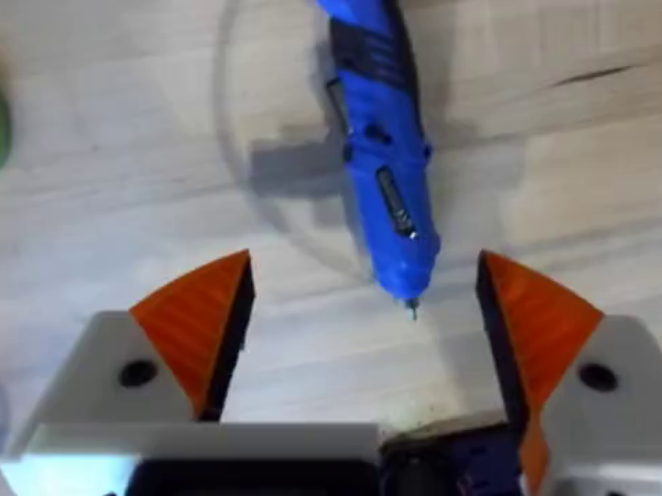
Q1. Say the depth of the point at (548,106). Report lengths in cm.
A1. about 33.0 cm

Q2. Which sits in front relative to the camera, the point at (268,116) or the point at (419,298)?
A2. the point at (268,116)

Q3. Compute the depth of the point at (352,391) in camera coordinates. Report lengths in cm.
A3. about 40.9 cm

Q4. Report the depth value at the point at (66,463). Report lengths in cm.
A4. about 11.9 cm

